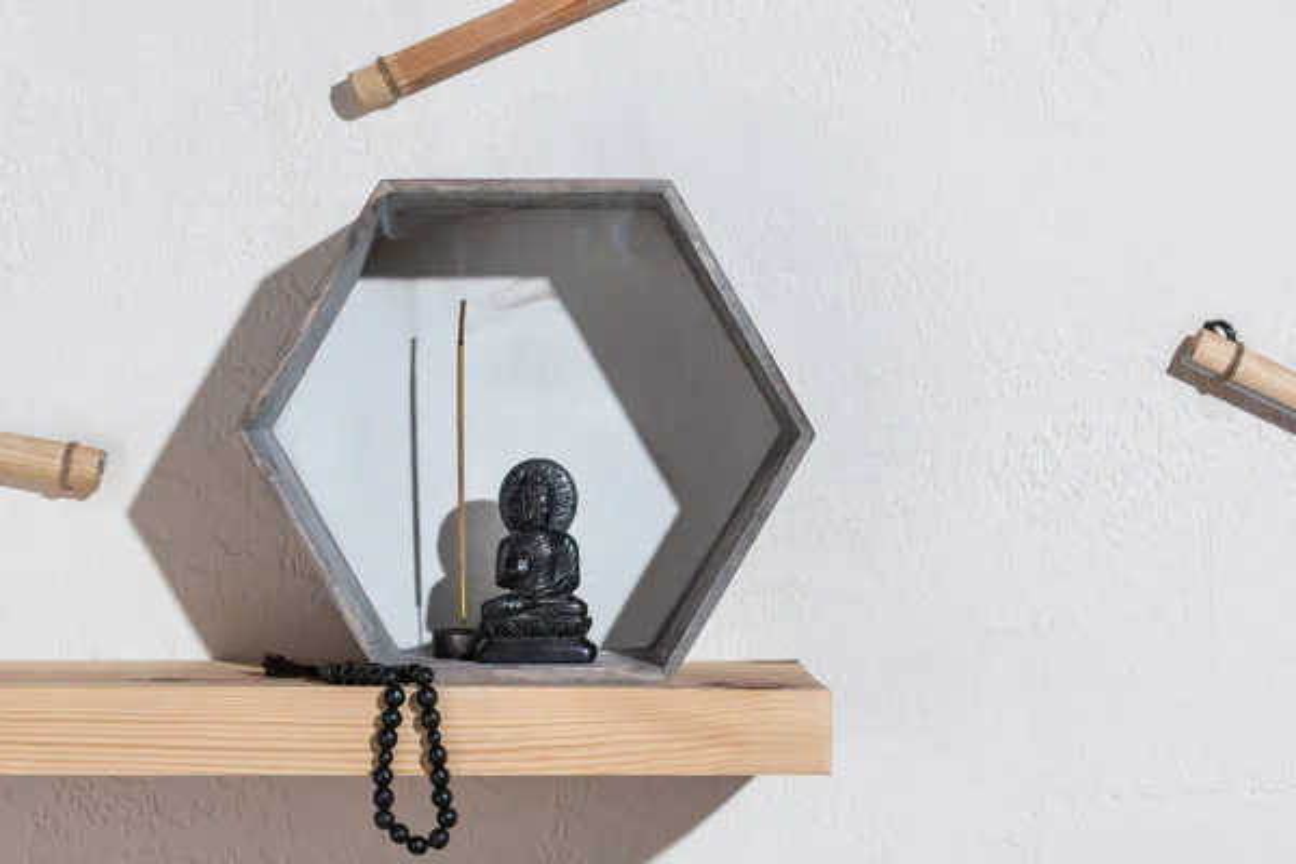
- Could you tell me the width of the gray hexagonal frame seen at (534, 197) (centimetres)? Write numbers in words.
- Thirty-two centimetres
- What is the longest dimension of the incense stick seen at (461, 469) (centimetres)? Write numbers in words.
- Twenty centimetres
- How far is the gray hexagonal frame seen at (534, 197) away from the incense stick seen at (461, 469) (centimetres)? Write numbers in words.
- Eighteen centimetres
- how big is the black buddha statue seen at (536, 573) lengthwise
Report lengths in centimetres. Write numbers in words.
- Twelve centimetres
